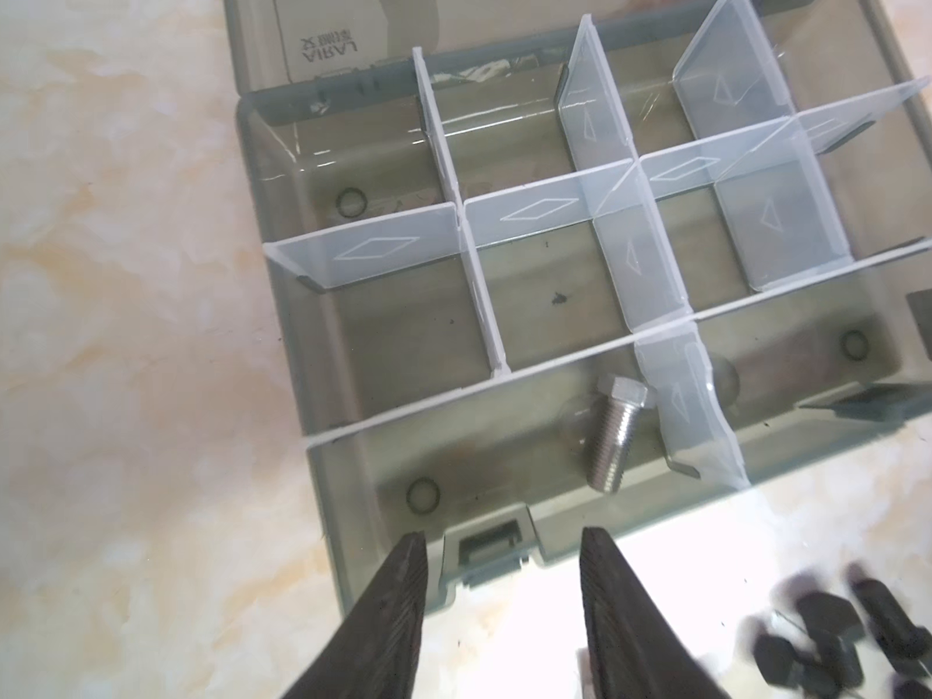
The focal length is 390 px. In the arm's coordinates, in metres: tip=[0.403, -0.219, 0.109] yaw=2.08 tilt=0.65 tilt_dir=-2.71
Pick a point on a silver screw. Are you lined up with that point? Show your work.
Silver screw: at (628, 394)
Spot straight below the gripper: (483, 487)
Gap right in the picture ≈ 0.062 m
Gap up in the picture ≈ 0.040 m
Picture right, in the arm's axes = (cos(yaw), sin(yaw)) = (cos(2.08), sin(2.08)) = (-0.487, 0.873)
Picture up, in the arm's axes = (-sin(yaw), cos(yaw)) = (-0.873, -0.487)
Move = gap right × picture right + gap up × picture up = 0.062 × (-0.487, 0.873) + 0.040 × (-0.873, -0.487) = (-0.065, 0.035) m
New position = tip + move = (0.403, -0.219) + (-0.065, 0.035) = (0.338, -0.184) m
Distance to move = √((-0.065)² + 0.035²) = 0.074 m
Lined up (within 0.02 m)? 0.074 ≥ 0.02, so no
